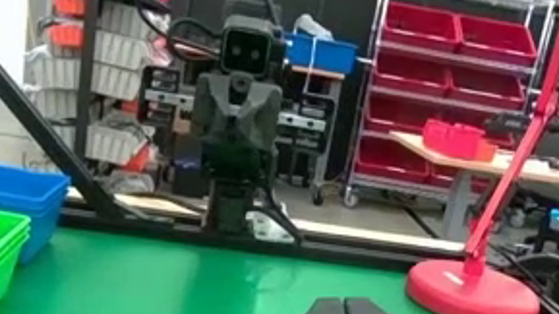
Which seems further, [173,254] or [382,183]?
[382,183]

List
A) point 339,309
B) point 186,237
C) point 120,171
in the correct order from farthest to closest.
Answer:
point 120,171 → point 186,237 → point 339,309

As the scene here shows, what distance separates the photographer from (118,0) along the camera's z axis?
9.076 ft

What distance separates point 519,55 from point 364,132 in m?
1.240

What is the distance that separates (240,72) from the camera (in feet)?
2.073

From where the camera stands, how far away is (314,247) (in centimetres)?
77.8

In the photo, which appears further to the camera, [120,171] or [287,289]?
[120,171]

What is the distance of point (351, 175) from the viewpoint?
4.640 meters

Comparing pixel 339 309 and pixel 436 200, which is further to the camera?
pixel 436 200

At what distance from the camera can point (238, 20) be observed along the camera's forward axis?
648 millimetres

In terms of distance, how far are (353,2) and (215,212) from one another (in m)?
3.963

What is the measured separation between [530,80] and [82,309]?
4508 millimetres

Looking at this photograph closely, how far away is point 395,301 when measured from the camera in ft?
2.237

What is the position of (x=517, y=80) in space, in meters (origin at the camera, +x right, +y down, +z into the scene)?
(1.709, -0.540, 4.562)

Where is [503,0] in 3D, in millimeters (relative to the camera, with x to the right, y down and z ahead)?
(1636, -1125, 4680)

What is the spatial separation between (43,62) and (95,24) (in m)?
0.288

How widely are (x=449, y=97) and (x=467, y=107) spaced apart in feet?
0.465

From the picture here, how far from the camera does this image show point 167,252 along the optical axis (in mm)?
718

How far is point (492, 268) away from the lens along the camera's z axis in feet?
2.573

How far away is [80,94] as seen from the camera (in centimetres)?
277.4

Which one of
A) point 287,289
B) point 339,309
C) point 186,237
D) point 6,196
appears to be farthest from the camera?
point 186,237

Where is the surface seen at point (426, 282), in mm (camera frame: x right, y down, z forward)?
(164, 140, 690)

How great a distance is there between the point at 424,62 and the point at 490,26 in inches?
20.98
